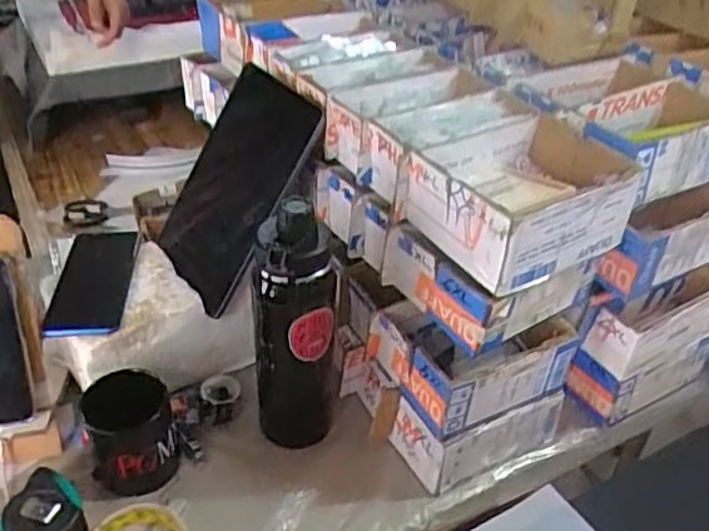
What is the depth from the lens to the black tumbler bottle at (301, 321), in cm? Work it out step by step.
Edge pixels: (295, 195), (295, 449)
Physical size parallel to the image plane ≈ 25.3 cm
Apparent size = 449 - 195 = 254 px
Focal length ≈ 710 px
Distance from the camera = focal length * physical size / apparent size = 710 * 25.3 / 254 = 70.7 cm
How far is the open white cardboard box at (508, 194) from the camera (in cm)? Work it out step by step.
Edge pixels: (405, 202), (634, 202)
Physical size parallel to the image plane ≈ 20.8 cm
Apparent size = 634 - 405 = 229 px
Distance from the camera = focal length * physical size / apparent size = 710 * 20.8 / 229 = 64.5 cm
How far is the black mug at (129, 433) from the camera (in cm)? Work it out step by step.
Edge pixels: (119, 370), (142, 494)
Physical size parallel to the image plane ≈ 12.5 cm
Apparent size = sqrt((142 - 119)^2 + (494 - 370)^2) = 126 px
Distance from the camera = focal length * physical size / apparent size = 710 * 12.5 / 126 = 70.4 cm
